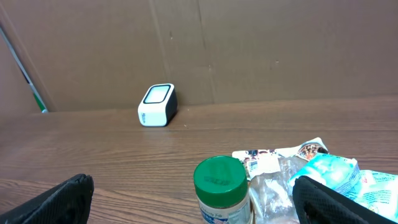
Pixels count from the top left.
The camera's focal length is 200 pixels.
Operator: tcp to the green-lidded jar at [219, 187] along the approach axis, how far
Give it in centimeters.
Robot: ~9.9 centimeters
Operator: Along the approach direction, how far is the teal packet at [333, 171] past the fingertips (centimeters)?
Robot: ~11.4 centimeters
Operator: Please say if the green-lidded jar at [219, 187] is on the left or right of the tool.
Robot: Right
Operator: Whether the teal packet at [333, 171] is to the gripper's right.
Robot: Yes
